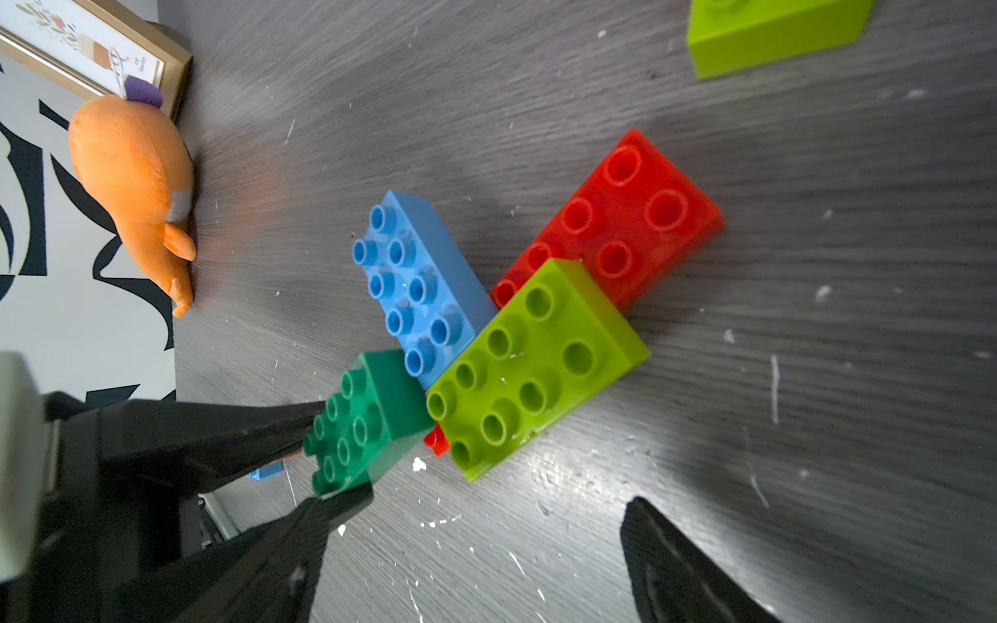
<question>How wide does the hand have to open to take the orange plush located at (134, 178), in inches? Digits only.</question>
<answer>4.3</answer>
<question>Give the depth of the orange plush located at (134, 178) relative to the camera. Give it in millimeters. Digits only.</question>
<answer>376</answer>
